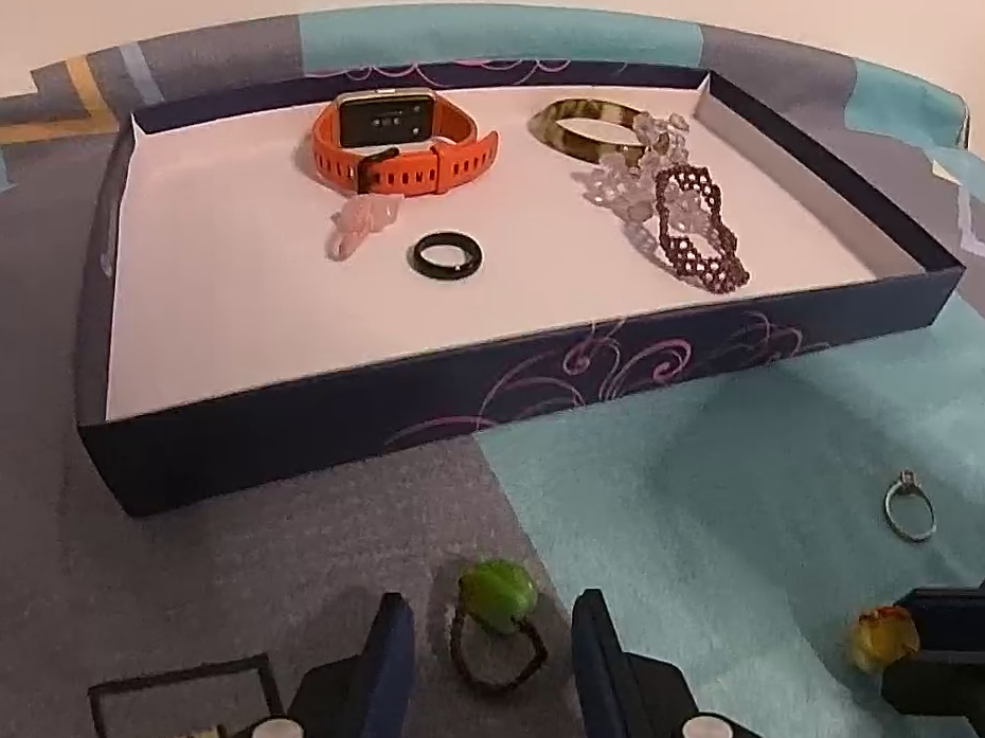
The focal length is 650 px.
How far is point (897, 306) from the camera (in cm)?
19.9
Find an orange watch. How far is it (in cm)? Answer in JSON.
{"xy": [377, 128], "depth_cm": 24.8}
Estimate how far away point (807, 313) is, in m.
0.18
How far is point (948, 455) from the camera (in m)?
0.18
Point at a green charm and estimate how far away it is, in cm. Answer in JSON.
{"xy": [495, 592], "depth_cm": 12.5}
